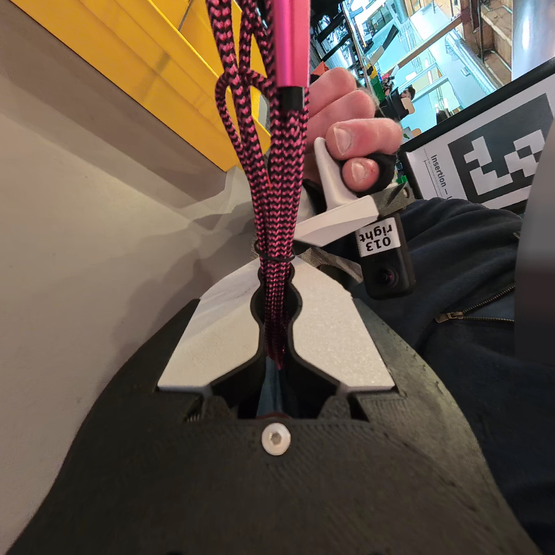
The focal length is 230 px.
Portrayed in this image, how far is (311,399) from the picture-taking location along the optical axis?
0.238 feet

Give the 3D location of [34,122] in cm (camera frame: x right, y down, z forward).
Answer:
(-20.9, -13.3, 20.0)

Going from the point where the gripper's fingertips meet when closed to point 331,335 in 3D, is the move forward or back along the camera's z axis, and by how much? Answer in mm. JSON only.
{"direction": "back", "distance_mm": 65}

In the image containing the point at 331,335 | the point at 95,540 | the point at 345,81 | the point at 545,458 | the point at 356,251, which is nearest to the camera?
the point at 95,540

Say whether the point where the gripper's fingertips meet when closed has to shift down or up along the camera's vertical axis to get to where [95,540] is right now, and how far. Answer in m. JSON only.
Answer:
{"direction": "down", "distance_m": 0.052}

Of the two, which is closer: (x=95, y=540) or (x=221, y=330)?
(x=95, y=540)

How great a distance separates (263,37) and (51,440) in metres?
0.25

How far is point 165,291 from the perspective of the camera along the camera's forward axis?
24.7cm

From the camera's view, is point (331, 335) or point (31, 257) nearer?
point (331, 335)

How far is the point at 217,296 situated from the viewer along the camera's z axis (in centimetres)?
9.5

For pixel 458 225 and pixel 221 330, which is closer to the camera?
pixel 221 330

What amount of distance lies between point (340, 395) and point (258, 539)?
1.31 inches

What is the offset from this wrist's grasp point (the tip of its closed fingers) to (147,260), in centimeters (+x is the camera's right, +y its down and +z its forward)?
(-13.5, -0.8, 9.8)

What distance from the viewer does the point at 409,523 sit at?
0.127 ft

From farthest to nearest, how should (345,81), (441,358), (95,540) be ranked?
(441,358) > (345,81) > (95,540)

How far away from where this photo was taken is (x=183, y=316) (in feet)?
0.28

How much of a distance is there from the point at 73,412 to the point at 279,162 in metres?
0.22

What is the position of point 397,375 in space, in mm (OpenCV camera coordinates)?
(34, 27, 65)

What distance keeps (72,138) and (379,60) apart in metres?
6.49

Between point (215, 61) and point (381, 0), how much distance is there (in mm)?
6873

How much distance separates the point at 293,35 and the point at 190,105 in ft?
0.94

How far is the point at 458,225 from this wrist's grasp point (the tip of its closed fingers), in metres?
0.38

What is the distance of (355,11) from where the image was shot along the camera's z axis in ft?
15.10

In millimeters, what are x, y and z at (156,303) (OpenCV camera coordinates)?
(-123, 26, 236)

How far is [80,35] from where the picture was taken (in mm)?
229

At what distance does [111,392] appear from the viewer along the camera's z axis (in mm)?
61

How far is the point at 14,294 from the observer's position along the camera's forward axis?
0.536 feet
